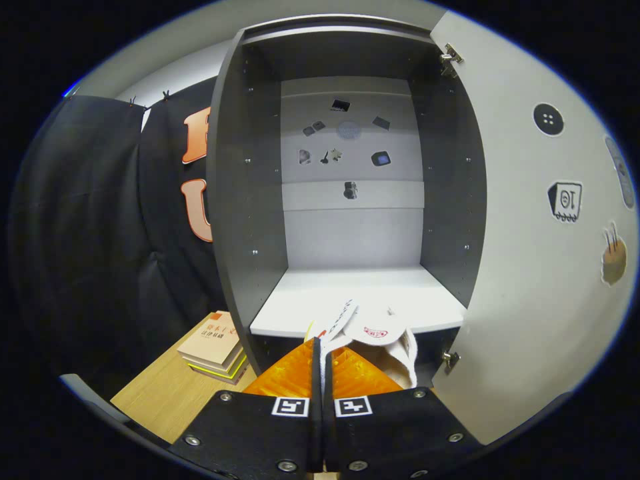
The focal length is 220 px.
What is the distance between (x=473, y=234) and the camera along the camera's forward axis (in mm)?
269

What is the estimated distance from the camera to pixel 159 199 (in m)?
0.796

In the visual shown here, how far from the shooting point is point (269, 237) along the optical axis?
1.370ft

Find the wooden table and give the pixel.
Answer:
[170,399]

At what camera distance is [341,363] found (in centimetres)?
10.2

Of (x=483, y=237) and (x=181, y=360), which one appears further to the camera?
(x=181, y=360)

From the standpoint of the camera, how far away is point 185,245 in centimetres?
84.1

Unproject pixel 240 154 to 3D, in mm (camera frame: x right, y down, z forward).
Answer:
(-117, -146, 286)

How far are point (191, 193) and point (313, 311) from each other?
0.787 metres

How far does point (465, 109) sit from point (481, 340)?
1.227 feet

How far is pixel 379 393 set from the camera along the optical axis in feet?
0.235

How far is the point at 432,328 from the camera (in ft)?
0.866

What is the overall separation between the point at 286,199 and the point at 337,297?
0.294m

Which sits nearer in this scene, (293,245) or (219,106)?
(219,106)

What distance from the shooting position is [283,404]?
0.059m

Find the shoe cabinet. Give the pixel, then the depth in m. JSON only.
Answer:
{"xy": [244, 199], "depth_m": 0.307}

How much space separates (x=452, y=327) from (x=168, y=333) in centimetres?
114.2

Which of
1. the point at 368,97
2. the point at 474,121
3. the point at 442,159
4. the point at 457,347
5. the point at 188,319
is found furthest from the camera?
the point at 188,319

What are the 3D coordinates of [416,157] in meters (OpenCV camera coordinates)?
(0.238, -0.238, 0.472)
